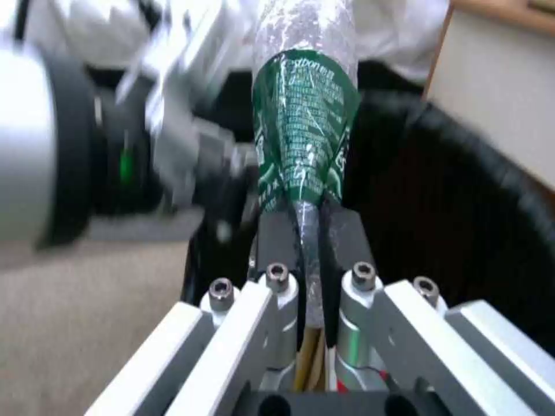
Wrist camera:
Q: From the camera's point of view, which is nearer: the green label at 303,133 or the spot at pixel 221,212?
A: The green label at 303,133
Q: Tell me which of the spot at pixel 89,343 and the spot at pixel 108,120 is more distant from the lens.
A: The spot at pixel 89,343
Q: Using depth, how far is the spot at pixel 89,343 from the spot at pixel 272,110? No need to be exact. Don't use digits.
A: Fifty-five centimetres
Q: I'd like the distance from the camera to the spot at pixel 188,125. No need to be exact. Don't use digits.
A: Sixteen centimetres
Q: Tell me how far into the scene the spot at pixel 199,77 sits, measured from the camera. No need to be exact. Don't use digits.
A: Sixteen centimetres
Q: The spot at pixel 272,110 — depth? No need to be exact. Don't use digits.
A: Fourteen centimetres
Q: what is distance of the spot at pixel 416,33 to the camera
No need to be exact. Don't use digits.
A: Sixty-six centimetres
